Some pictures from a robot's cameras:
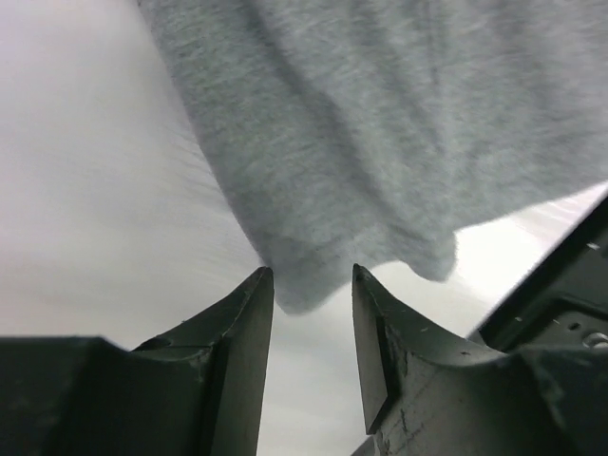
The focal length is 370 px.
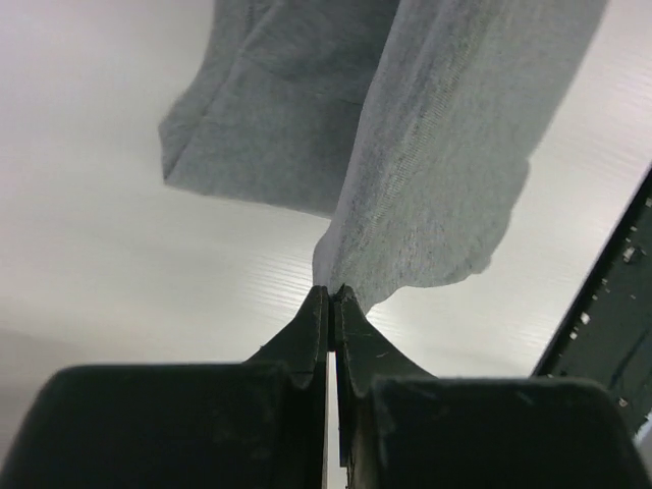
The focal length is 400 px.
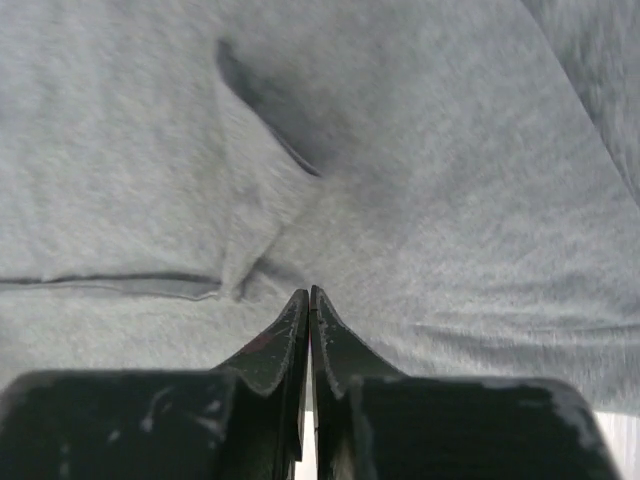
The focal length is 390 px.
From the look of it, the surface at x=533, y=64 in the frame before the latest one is 10.4 inches from the camera.
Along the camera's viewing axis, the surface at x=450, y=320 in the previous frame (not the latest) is 13.5 inches out.
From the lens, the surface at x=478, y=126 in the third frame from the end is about 6.0 inches away.
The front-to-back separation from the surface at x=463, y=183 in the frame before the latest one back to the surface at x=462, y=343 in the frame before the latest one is 2.5 inches.
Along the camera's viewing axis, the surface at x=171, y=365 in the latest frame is 10.7 inches out.
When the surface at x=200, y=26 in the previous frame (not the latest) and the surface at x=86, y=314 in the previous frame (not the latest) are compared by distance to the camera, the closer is the surface at x=200, y=26 in the previous frame (not the latest).
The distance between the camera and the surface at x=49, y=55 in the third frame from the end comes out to 5.0 inches.
